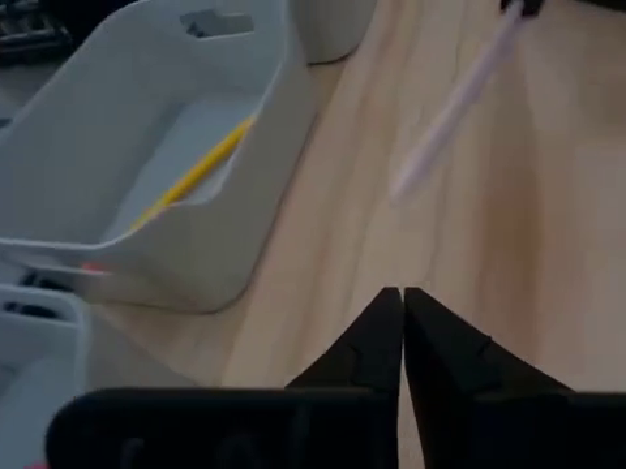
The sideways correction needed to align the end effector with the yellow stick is 11.5 centimeters left.
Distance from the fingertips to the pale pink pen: 16.0 centimeters.
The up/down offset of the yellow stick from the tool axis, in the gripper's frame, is 1.1 centimeters up.
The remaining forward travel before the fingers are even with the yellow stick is 19.3 centimeters.
